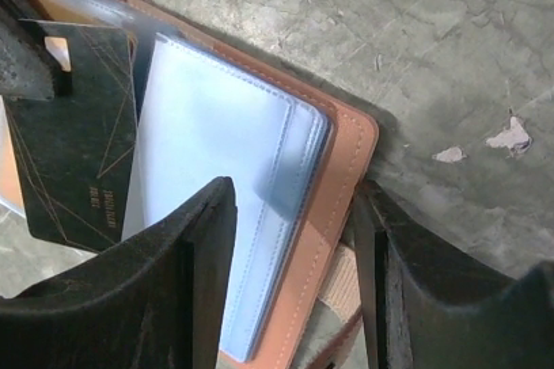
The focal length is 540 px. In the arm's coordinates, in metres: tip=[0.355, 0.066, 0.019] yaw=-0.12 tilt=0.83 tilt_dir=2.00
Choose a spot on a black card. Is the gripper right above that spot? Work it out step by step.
Black card: pixel (74, 140)
Where the gripper would land: (307, 181)
Offset right in the picture ≈ -0.085 m
Offset up in the picture ≈ 0.004 m
Picture right, in the arm's axes = (cos(yaw), sin(yaw)) = (cos(-0.12), sin(-0.12)) = (0.993, -0.120)
Picture up, in the arm's axes = (-sin(yaw), cos(yaw)) = (0.120, 0.993)
Move = offset right × picture right + offset up × picture up = -0.085 × (0.993, -0.120) + 0.004 × (0.120, 0.993) = (-0.084, 0.014) m
Goal = tip + move = (0.355, 0.066) + (-0.084, 0.014) = (0.271, 0.080) m
Length of the move = √((-0.084)² + 0.014²) = 0.085 m
Lined up (within 0.02 m)? 0.085 ≥ 0.02, so no
